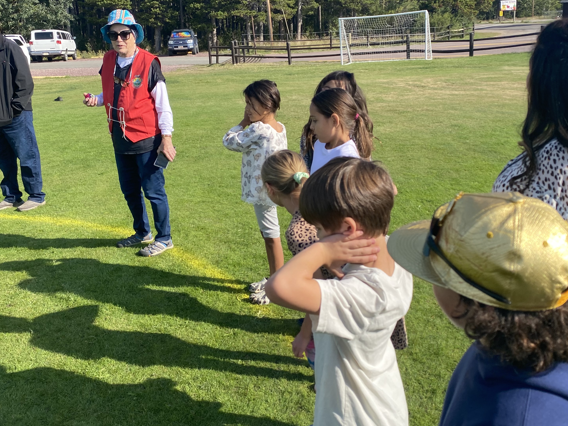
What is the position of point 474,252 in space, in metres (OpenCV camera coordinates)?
(0.37, 0.08, 1.02)

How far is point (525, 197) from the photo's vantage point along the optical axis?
3.49 feet

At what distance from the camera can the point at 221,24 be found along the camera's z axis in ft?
193

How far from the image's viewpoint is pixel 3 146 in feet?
23.7

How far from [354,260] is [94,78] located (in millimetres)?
25438

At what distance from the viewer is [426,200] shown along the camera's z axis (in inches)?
248

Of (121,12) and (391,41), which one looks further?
(391,41)

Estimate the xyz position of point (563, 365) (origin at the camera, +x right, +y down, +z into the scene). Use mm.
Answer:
(586, 320, 1085)

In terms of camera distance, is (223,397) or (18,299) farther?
(18,299)

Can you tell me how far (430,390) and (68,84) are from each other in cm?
2286

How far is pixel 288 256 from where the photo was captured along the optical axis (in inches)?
204

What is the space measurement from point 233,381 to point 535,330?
2.69m

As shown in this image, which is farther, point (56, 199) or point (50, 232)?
point (56, 199)

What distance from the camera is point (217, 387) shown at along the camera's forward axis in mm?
3427

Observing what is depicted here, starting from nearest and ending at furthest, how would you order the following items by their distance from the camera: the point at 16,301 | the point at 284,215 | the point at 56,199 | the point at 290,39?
the point at 16,301 → the point at 284,215 → the point at 56,199 → the point at 290,39

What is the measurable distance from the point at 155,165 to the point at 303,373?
2.71m

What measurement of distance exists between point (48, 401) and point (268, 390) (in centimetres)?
134

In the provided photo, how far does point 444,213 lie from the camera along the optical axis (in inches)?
44.1

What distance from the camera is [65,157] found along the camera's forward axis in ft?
31.9

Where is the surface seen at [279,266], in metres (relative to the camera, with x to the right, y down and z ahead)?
(-0.03, 0.44, 4.37)

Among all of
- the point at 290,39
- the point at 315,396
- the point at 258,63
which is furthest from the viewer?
the point at 290,39

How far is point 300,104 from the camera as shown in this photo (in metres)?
14.2

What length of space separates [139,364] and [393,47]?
28.6 m
